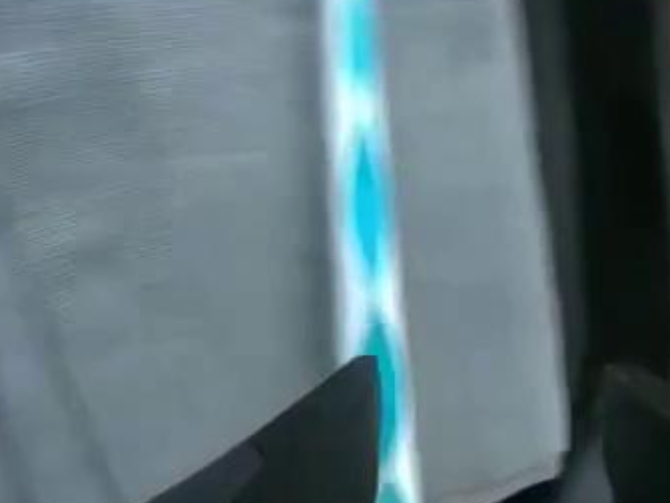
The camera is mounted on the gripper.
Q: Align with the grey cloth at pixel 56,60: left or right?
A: left
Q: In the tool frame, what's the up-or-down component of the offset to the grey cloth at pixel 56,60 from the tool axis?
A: 0.05m up
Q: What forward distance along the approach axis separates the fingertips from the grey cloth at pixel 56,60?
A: 0.03m
